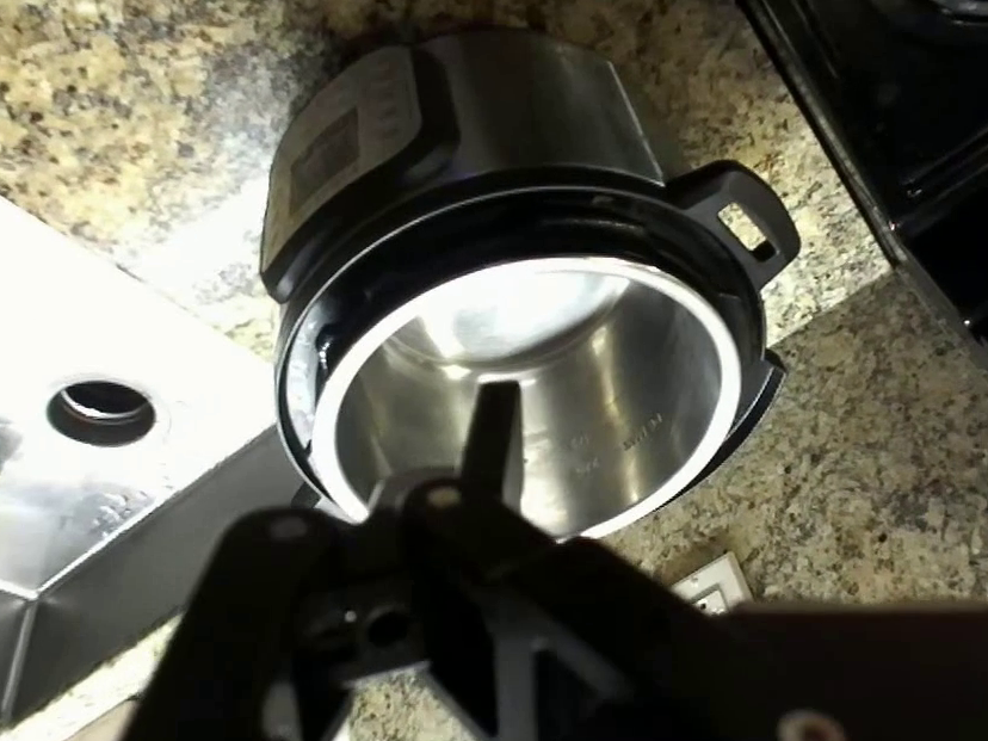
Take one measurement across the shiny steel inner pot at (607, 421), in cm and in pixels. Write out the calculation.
Physical span ≈ 22.8 cm
Edge pixels: (260, 258), (762, 302)
Apparent span = √((762 - 260)² + (302 - 258)²) = 504 px
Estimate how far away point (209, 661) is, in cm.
8.6
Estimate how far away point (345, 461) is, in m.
0.400
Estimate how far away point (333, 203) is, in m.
0.359
